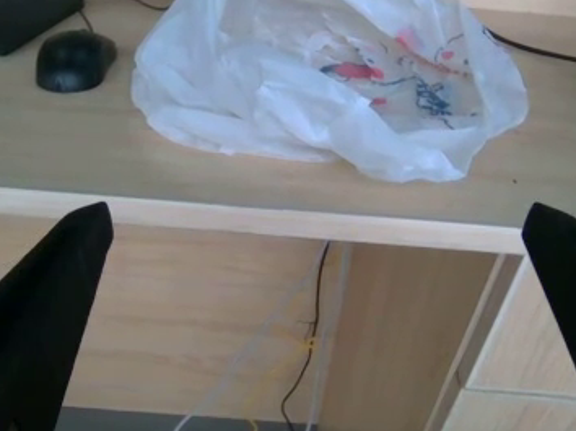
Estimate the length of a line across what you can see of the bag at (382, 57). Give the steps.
True size ≈ 28.7 cm
Opposite edges: (160, 21), (523, 80)
Apparent size = sqrt((523 - 160)^2 + (80 - 21)^2) = 368 px
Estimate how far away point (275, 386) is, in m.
1.096
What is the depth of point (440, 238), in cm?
30.1
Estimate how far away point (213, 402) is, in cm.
114.7
